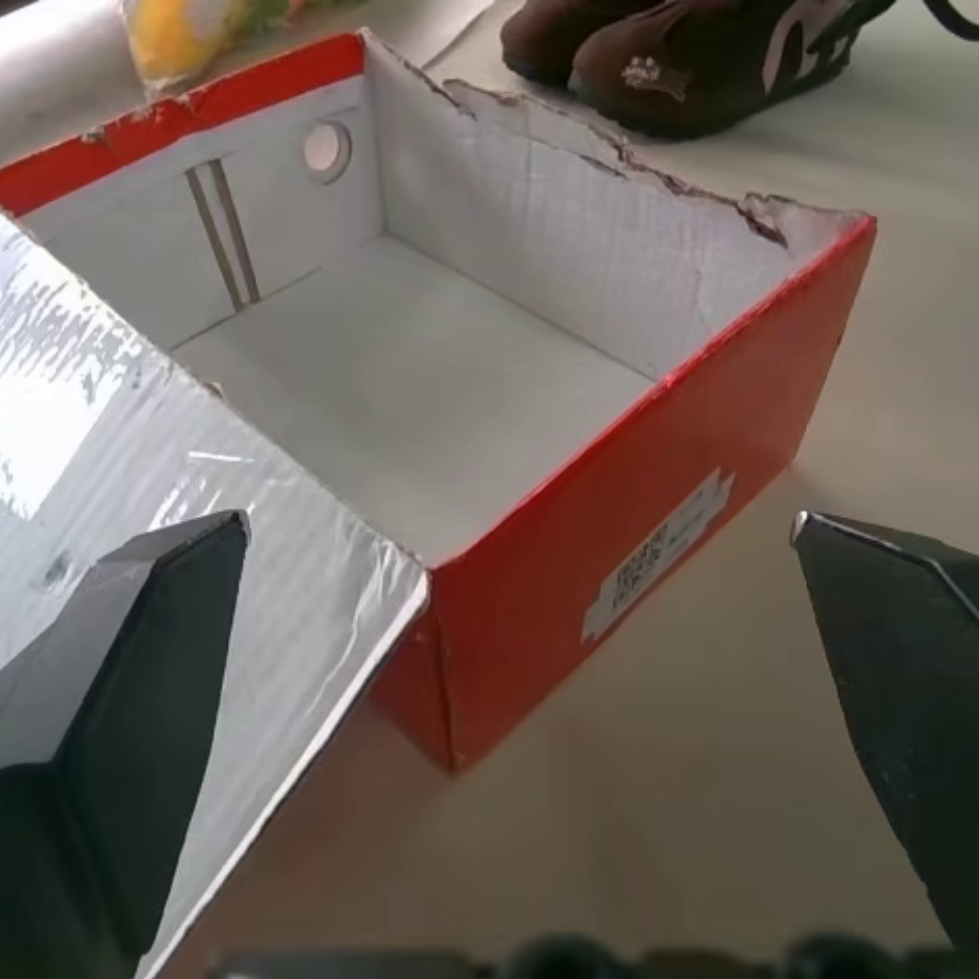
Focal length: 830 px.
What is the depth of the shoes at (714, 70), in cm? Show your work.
True size ≈ 14.8 cm
Endpoints: (514, 70), (840, 70)
Size in the image = 840 − 514 = 326 px
Distance from the camera = focal length × true size / size in the image = 830 × 14.8 / 326 = 37.7 cm
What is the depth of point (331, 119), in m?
0.311
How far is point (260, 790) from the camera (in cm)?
12.7
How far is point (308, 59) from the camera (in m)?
0.294
